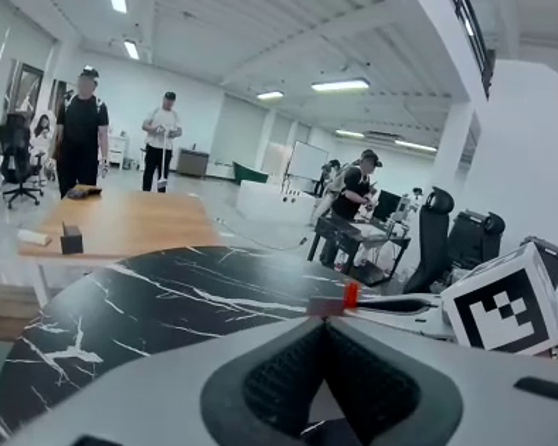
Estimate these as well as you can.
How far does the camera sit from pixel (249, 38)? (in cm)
271.7 cm.
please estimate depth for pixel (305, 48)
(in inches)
Approximately 101.4 in.
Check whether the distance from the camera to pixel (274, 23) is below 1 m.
No.
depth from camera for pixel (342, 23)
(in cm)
About 176.0 cm.
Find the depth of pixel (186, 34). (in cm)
I'd say 290.9 cm.
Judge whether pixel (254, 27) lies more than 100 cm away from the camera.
Yes.
